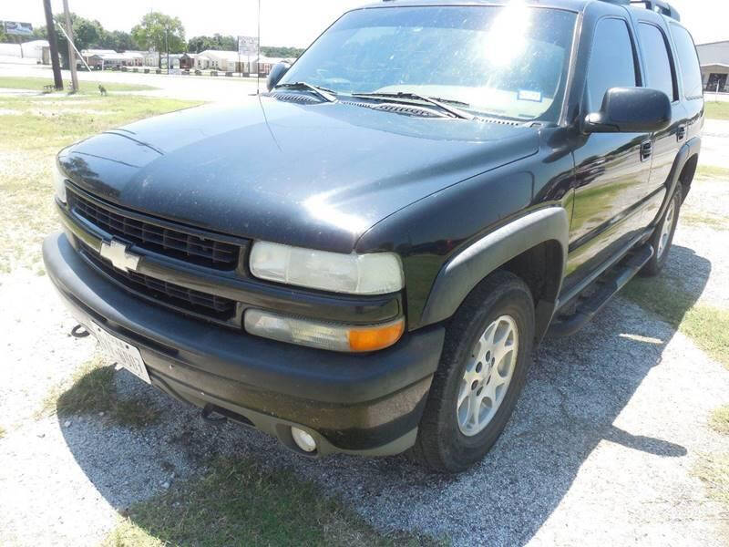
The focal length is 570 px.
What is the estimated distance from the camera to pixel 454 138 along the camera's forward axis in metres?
2.27

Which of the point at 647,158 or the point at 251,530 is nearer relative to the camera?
the point at 251,530

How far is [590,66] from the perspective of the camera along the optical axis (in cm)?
281

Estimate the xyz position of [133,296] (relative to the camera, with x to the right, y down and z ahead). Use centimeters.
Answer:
(-86, 9, 213)

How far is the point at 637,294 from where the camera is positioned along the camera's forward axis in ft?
15.0

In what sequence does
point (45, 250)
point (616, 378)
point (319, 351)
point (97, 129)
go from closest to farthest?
point (319, 351) → point (45, 250) → point (616, 378) → point (97, 129)

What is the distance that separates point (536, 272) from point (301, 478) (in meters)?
1.38

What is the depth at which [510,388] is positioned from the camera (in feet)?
8.55

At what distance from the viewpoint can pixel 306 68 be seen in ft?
11.2

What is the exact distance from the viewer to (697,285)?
4855 millimetres

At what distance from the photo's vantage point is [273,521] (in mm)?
2117

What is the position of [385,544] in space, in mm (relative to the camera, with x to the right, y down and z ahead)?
(77, 972, 2057)

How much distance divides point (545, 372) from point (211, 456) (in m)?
1.91

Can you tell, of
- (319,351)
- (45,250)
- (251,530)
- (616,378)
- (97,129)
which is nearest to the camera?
(319,351)

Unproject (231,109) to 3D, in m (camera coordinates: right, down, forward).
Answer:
(-0.66, -0.81, 2.83)

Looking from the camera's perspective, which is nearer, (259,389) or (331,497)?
(259,389)

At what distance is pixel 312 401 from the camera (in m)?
1.72

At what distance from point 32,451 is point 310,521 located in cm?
125

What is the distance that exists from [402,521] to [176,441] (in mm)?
1055

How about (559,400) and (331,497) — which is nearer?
(331,497)

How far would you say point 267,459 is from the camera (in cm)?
245

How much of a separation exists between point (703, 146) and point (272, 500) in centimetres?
1536

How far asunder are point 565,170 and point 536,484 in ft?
4.41
